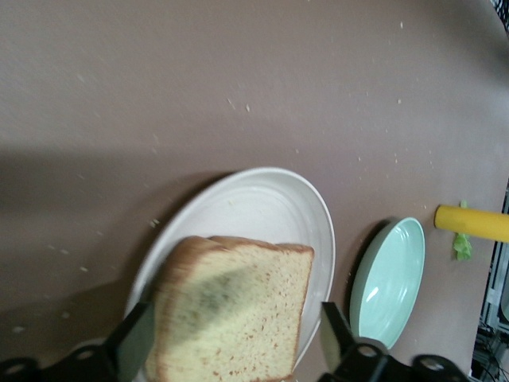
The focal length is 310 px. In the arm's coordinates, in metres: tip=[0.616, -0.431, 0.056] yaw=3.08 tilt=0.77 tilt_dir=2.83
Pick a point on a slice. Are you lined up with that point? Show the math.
Slice: pixel (231, 294)
Spot straight below the gripper: (207, 289)
Gap right in the picture ≈ 0.016 m
Gap up in the picture ≈ -0.009 m
Picture right, in the arm's axes = (cos(yaw), sin(yaw)) = (cos(3.08), sin(3.08)) = (-0.998, 0.062)
Picture up, in the arm's axes = (-sin(yaw), cos(yaw)) = (-0.062, -0.998)
Move = gap right * picture right + gap up * picture up = 0.016 * (-0.998, 0.062) + (-0.009) * (-0.062, -0.998) = (-0.015, 0.010) m
New position = tip + move = (0.616, -0.431) + (-0.015, 0.010) = (0.601, -0.421) m
Distance to move = sqrt((-0.015)^2 + 0.010^2) = 0.018 m
Lined up (within 0.02 m)? 0.018 < 0.02, so yes
